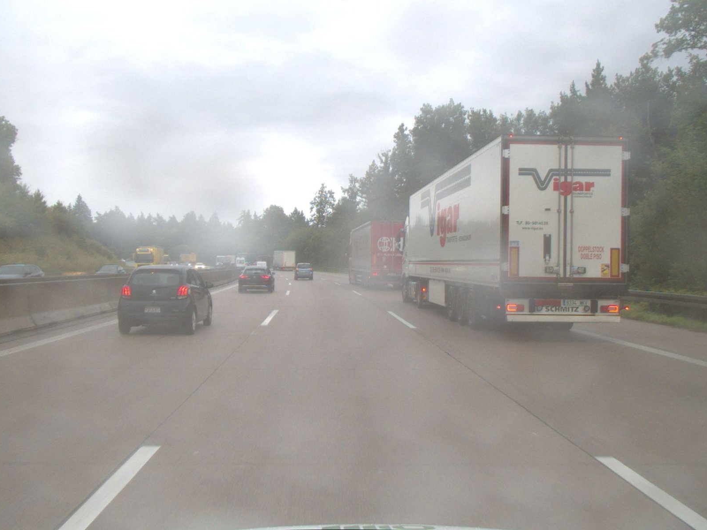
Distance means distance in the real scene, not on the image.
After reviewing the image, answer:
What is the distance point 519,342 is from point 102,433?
8874 millimetres

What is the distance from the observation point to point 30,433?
643 cm

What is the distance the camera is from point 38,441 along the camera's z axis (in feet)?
20.1

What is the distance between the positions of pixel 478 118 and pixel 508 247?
240cm

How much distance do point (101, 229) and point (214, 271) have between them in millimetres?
2240

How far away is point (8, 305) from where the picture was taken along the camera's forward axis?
1503 cm

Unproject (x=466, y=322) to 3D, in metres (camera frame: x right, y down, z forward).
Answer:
(2.15, 1.05, 13.68)

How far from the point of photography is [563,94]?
13.4 m

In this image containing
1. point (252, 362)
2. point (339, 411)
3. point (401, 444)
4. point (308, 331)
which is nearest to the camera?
point (401, 444)

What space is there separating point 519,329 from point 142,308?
281 inches

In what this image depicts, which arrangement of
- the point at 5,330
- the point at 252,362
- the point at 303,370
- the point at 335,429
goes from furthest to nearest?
the point at 5,330 → the point at 252,362 → the point at 303,370 → the point at 335,429

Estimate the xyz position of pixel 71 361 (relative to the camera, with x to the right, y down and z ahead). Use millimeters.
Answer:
(-4376, 1418, 10993)

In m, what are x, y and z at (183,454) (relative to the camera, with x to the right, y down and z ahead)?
(-1.36, 1.44, 5.67)

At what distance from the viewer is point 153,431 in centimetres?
653

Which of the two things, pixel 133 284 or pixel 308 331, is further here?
pixel 308 331

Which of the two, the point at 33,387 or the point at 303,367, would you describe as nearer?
the point at 33,387

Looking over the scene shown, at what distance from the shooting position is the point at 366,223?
136 feet

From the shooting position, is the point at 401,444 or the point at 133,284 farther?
the point at 133,284

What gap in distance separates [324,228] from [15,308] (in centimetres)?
2677

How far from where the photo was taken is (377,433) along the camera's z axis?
6478 millimetres

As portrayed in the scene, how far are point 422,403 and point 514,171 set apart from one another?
6.73 m

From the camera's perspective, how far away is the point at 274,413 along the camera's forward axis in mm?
7439

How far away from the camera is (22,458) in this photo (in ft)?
18.4
